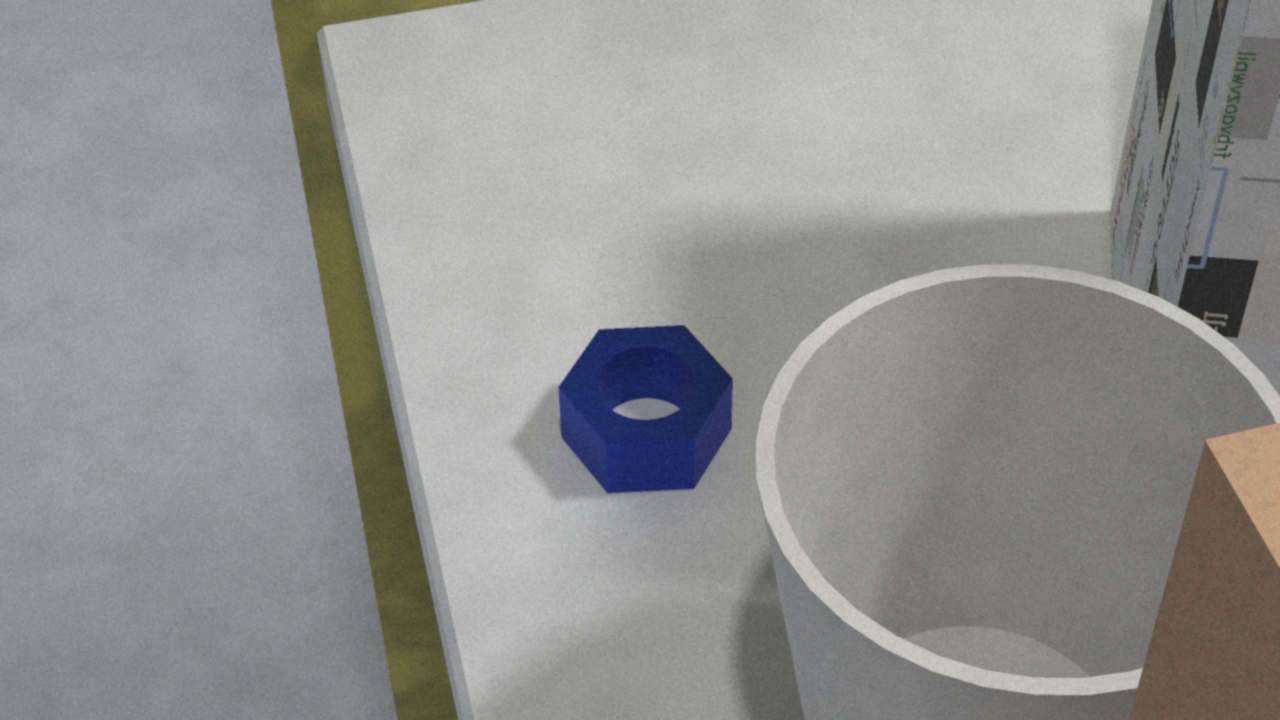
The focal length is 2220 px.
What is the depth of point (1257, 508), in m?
0.188
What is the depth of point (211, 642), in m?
1.440
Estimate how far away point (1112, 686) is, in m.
0.330
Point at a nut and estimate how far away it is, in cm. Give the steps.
Pixel: (646, 375)
Edge pixels: (560, 413), (731, 404)
Size in the image = √((731 − 560)² + (413 − 404)²) = 171 px
True size ≈ 3.6 cm
Distance = focal length × true size / size in the image = 2220 × 3.6 / 171 = 46.7 cm
